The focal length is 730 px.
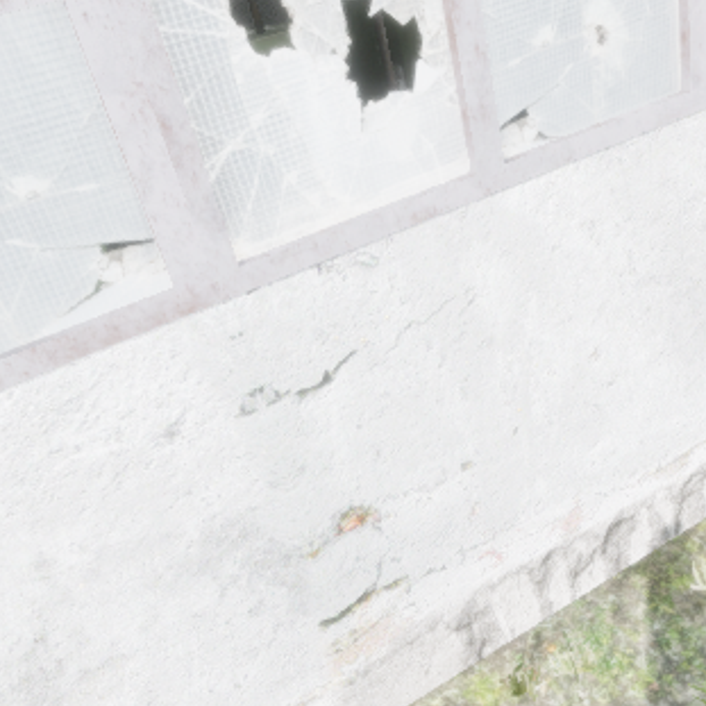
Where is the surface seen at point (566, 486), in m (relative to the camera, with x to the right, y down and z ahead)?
(1.22, 0.76, 4.15)

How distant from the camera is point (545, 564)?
4313 millimetres

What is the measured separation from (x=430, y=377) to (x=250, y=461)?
928 mm

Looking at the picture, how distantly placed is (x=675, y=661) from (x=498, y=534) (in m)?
1.21

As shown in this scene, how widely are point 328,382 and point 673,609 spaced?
8.79 feet

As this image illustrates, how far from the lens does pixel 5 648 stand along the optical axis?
3022mm

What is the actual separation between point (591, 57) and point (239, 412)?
12.3 meters

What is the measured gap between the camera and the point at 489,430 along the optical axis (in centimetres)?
374

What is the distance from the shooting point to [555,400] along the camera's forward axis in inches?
153

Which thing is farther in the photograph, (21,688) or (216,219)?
(21,688)

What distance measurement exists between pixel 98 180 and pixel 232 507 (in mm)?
18305

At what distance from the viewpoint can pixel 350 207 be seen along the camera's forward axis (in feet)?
34.4

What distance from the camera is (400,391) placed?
3.42m

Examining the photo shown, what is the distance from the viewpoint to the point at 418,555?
151 inches

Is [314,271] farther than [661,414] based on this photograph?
No

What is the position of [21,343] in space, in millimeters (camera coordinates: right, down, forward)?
(-1240, -37, 2739)

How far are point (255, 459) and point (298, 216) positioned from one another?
7.66 m

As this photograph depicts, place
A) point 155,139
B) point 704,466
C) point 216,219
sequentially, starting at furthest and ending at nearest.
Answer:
point 704,466
point 216,219
point 155,139

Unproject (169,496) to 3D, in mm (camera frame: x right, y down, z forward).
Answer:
(-774, 600, 3094)

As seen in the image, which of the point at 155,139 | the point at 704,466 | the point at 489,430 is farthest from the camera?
the point at 704,466

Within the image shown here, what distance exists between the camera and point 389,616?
3.90 meters

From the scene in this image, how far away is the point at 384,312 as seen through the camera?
323cm

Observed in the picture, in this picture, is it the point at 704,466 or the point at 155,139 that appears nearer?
the point at 155,139
